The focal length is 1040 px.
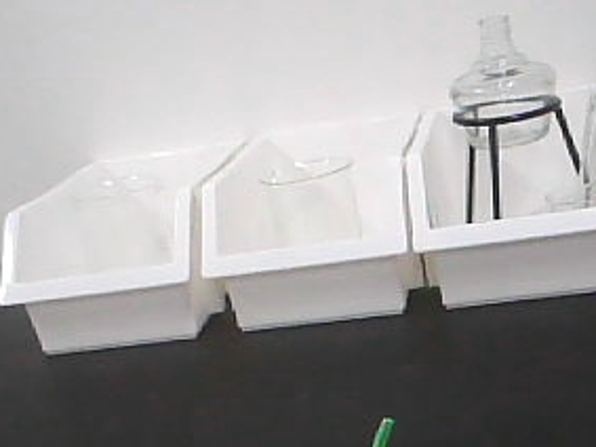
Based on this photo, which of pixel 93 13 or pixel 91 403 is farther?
pixel 93 13

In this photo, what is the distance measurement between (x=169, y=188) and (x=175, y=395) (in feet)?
1.02

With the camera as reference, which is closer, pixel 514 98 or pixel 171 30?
pixel 514 98

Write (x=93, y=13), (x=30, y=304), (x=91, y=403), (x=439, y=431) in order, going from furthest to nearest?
(x=93, y=13), (x=30, y=304), (x=91, y=403), (x=439, y=431)

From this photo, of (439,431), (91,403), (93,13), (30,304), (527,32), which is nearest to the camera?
(439,431)

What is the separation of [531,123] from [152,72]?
1.229 ft

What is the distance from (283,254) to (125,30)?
12.64 inches

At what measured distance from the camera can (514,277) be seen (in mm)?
731

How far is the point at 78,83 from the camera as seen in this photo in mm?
978

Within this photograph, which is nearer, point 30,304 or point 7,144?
point 30,304

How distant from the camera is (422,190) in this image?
0.74 m

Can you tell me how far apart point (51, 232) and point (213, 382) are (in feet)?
0.78

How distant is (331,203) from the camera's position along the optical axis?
2.620 feet

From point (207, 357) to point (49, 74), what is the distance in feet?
1.21

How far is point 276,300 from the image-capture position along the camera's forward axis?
2.534 ft

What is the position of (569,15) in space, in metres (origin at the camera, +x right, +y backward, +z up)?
(0.229, -0.885, 0.175)

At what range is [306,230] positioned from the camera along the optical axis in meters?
0.80

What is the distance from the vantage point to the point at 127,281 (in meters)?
0.77

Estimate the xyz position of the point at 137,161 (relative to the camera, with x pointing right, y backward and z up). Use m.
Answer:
(-0.150, -0.983, 0.058)

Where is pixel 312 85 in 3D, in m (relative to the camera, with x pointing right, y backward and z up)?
(0.013, -0.940, 0.124)

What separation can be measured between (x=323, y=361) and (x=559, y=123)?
25.5cm

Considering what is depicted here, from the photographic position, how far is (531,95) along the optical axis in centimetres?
74.6

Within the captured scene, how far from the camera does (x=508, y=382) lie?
24.10 inches
